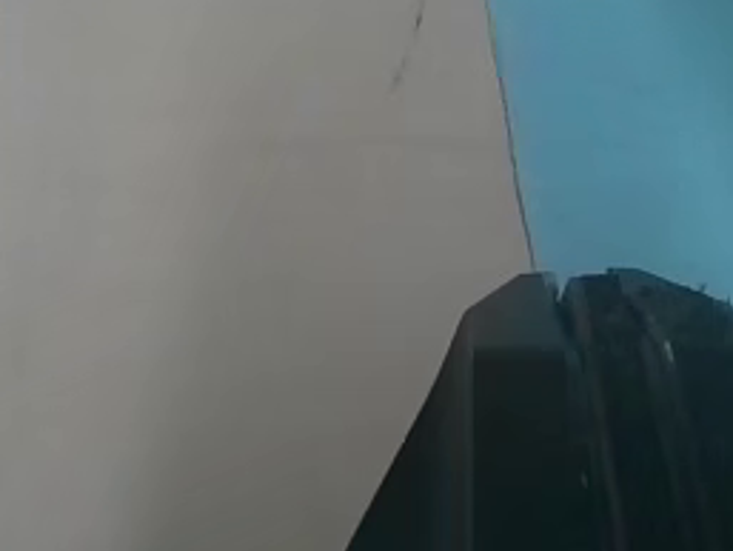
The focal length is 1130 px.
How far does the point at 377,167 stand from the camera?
0.121 m

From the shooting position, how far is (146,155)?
127 millimetres

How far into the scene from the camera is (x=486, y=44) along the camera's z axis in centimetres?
11.9

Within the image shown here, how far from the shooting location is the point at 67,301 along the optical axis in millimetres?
121

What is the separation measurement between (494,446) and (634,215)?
4.6 centimetres

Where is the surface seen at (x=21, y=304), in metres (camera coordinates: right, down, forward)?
(-0.036, 0.003, 0.122)

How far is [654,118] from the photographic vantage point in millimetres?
107

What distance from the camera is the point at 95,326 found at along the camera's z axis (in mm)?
120

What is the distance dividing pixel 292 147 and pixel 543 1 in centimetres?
3.1

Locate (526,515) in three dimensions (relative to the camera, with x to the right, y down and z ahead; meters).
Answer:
(0.009, 0.013, 0.062)

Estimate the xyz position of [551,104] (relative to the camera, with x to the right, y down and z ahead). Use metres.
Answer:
(0.019, -0.017, 0.112)

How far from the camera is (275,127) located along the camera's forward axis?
12.6 cm

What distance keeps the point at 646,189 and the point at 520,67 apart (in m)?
0.020

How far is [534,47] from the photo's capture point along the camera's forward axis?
0.114 m

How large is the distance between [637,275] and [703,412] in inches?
0.66

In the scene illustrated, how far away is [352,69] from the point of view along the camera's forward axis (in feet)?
0.416
